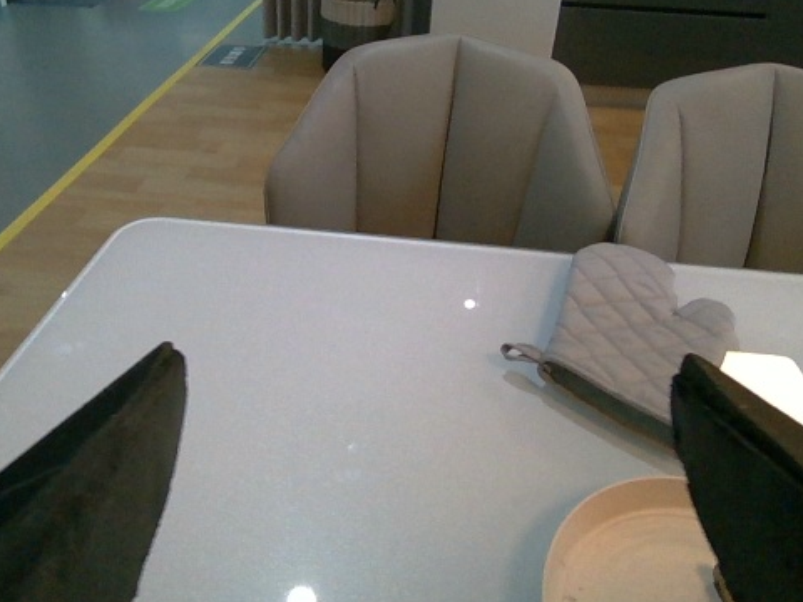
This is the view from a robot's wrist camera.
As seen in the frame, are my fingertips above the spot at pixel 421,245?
no
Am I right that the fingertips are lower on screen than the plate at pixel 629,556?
no
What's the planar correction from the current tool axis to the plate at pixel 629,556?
right: 7 inches / down: 13 inches
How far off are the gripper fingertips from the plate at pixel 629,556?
17 inches
